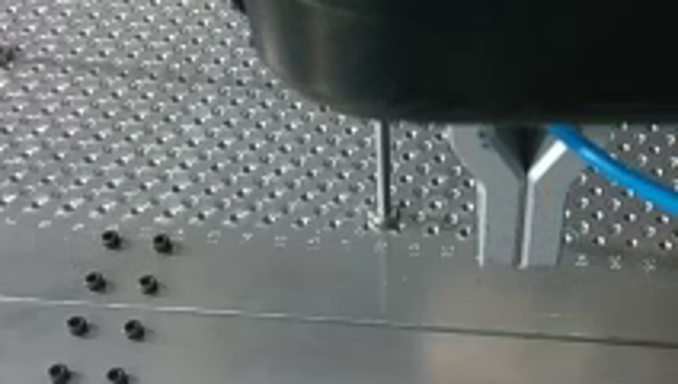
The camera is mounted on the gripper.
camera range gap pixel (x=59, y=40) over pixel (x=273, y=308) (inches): 6.5
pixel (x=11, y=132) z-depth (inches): 26.0
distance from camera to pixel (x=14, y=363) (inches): 21.3
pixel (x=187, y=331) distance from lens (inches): 21.6
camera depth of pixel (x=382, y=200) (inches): 23.0
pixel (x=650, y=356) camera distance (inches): 20.4
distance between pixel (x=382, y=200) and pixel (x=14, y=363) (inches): 8.6
